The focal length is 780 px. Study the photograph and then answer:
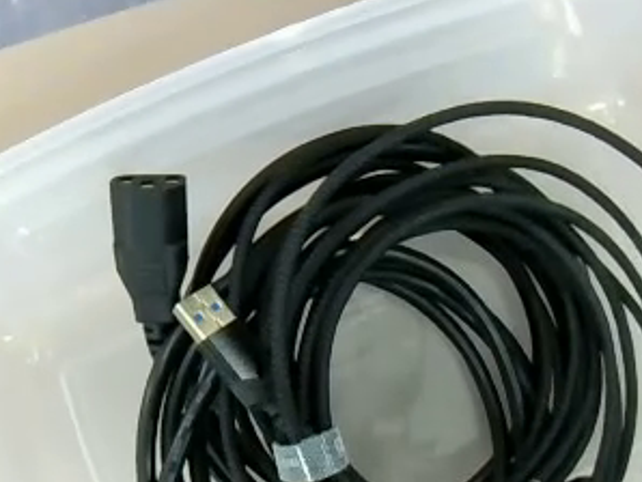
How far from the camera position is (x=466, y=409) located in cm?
29.6

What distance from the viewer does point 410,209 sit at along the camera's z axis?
230mm

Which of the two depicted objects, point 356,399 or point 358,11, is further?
point 356,399

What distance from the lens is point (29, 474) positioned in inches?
11.65

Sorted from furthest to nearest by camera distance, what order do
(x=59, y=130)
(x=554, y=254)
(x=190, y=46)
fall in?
(x=190, y=46) → (x=554, y=254) → (x=59, y=130)

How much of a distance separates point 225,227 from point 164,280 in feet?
0.09

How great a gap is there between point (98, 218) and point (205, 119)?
0.206ft

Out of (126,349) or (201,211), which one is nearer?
(201,211)

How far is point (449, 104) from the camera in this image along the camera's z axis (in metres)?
0.26

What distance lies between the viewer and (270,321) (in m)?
0.21

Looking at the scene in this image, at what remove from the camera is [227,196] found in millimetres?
257

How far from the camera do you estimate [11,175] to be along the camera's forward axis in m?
0.21

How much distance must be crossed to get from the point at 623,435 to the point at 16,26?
1294 mm

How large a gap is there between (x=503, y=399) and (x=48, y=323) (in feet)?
0.60

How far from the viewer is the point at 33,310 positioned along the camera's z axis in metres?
0.30

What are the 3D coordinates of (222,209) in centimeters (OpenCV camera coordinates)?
(-3.1, -1.0, 24.9)

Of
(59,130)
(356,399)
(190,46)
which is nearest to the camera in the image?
(59,130)

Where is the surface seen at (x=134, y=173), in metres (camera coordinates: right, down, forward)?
(-0.055, -0.021, 0.228)

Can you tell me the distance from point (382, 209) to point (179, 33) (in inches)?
6.01

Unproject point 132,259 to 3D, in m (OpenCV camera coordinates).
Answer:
(-0.055, 0.005, 0.225)

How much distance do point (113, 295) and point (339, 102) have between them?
13.0 cm

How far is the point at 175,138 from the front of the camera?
0.22m

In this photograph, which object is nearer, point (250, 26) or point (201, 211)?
point (201, 211)
